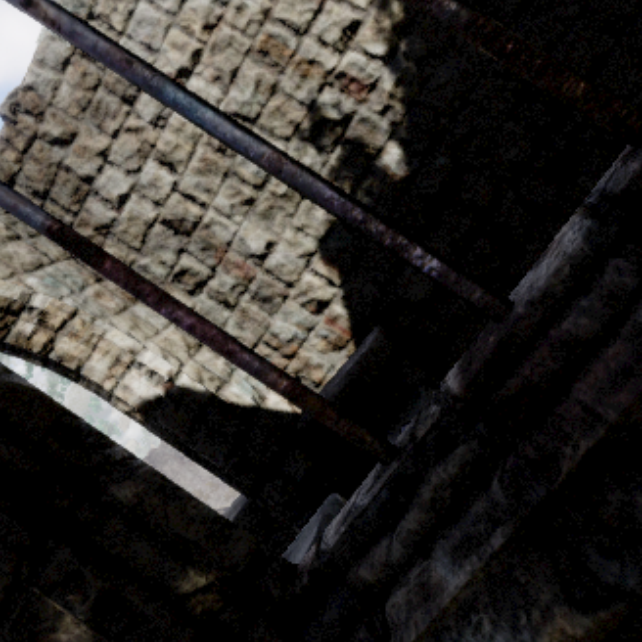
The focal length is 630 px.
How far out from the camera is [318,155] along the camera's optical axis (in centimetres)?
634

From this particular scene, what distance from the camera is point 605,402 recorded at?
96 cm

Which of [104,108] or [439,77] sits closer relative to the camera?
[439,77]

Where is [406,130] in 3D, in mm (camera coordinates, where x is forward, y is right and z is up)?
(6173, 812, 1894)

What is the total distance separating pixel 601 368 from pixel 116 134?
256 inches

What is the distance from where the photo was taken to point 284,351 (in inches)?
274

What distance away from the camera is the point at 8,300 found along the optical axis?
4.95 metres

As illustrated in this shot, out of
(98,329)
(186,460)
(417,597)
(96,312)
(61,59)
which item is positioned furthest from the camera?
(186,460)

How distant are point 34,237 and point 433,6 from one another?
608 cm

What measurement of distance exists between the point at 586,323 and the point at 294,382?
0.53 meters

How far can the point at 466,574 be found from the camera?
104 centimetres

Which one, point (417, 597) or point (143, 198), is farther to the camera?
point (143, 198)

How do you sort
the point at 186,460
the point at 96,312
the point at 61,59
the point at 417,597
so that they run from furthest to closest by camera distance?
the point at 186,460
the point at 61,59
the point at 96,312
the point at 417,597

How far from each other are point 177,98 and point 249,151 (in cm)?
17

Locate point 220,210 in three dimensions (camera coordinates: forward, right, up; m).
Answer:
(6.62, -1.10, 1.20)

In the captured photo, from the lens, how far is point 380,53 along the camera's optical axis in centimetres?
601

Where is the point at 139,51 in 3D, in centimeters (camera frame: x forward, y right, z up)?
(628, -190, 281)

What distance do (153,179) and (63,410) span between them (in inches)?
222

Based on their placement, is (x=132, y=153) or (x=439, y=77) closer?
(x=439, y=77)

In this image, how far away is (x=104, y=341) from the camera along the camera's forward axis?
5.31 metres

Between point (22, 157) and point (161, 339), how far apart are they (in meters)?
2.80

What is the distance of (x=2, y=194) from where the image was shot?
1207mm

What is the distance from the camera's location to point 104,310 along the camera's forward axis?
229 inches
